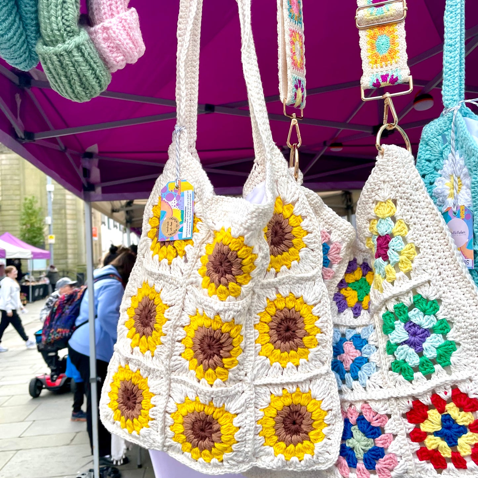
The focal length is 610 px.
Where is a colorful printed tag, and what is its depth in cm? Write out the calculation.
Pixel: (461, 232)
Opposite edges: (452, 207), (471, 268)
Size in pixels = √((471 − 452)² + (268 − 207)²) = 64 px
Real size ≈ 9.1 cm
Depth = focal length × real size ÷ size in pixels = 610 × 9.1 ÷ 64 = 86.7 cm
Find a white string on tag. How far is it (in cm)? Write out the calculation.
Pixel: (177, 154)
Opposite edges: (177, 189), (178, 125)
Size in pixels = √((178 − 177)² + (189 − 125)²) = 64 px
Real size ≈ 9.3 cm
Depth = focal length × real size ÷ size in pixels = 610 × 9.3 ÷ 64 = 88.6 cm
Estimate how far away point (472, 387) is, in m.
0.859
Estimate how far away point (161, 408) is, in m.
0.882
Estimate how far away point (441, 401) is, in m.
0.867
